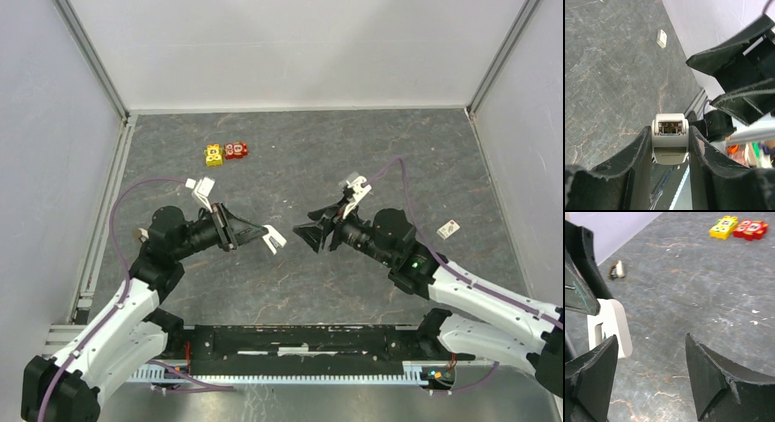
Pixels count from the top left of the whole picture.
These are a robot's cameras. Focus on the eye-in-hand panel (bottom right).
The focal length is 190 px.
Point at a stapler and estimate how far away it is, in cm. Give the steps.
Position in the image: (611, 326)
Opposite edges: (588, 330), (628, 327)
Size in the image = √((628 - 588)² + (330 - 327)²) = 40 px
Physical size ≈ 4.2 cm
Distance = focal length × physical size / size in the image = 190 × 4.2 / 40 = 19.9 cm
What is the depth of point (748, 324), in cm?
35.6
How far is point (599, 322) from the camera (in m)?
0.195
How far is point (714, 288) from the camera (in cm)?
42.7
